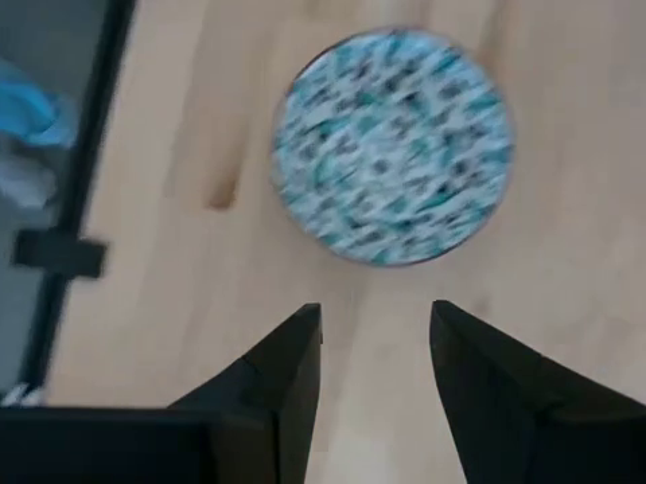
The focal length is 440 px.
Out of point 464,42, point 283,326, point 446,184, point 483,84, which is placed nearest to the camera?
point 283,326

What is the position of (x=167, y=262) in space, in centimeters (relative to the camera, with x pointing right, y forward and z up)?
(-9.9, 28.0, -1.3)

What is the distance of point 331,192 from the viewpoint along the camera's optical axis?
10.17 inches

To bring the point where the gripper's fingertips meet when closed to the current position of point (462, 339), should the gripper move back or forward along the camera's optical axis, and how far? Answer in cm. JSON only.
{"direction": "back", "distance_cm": 2.5}

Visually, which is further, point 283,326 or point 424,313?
point 424,313

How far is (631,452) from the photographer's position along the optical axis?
0.141ft

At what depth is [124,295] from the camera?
28.2 cm

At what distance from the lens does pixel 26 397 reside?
0.936ft

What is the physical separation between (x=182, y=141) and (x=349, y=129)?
107 millimetres

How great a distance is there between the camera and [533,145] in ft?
0.883

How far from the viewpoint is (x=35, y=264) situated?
0.277 m

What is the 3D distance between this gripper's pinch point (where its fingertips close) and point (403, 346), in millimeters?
174

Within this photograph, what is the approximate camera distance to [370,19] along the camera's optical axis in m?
0.275

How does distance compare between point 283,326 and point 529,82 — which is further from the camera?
point 529,82

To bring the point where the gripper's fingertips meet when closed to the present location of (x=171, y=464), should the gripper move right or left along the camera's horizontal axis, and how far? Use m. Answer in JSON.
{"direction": "left", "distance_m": 0.025}

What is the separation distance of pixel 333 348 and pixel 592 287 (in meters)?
0.167

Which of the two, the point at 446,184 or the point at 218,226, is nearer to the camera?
the point at 446,184

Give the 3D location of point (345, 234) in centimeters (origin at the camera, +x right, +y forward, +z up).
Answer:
(1.2, 23.7, 0.4)

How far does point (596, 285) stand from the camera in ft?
0.874

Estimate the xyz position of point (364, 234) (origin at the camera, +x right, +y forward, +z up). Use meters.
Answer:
(0.023, 0.245, 0.004)

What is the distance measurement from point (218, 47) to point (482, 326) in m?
0.258

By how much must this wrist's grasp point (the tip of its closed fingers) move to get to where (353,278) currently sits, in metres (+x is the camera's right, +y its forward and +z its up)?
(0.007, 0.166, -0.004)

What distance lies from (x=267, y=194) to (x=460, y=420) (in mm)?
212

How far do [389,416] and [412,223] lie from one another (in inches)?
4.81

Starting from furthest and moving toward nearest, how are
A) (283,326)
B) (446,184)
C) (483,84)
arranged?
(446,184), (483,84), (283,326)

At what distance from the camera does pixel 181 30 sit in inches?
11.06
